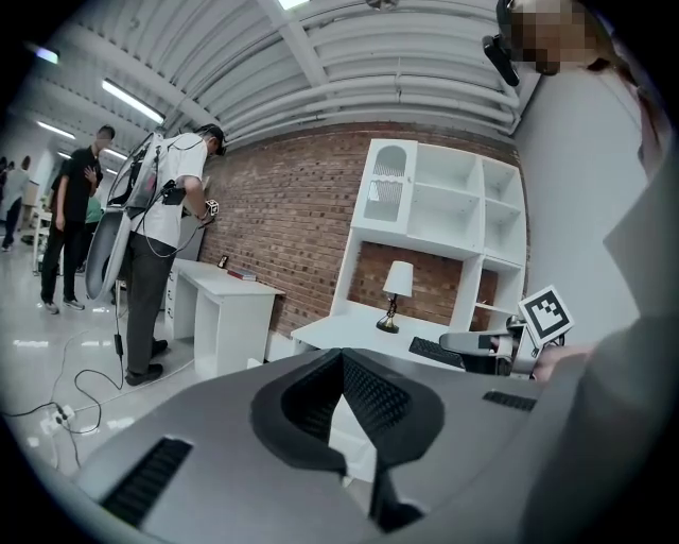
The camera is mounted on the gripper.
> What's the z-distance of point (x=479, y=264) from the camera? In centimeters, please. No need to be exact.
Roughly 66 cm
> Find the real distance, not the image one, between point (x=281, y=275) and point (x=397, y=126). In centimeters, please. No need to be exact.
Roughly 176 cm
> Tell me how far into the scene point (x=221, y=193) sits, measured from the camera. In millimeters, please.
Roughly 1821 mm
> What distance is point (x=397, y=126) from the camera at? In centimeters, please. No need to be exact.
Roughly 116 cm
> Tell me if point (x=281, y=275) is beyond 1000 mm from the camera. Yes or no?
Yes
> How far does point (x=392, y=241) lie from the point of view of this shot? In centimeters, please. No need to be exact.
Roughly 95 cm
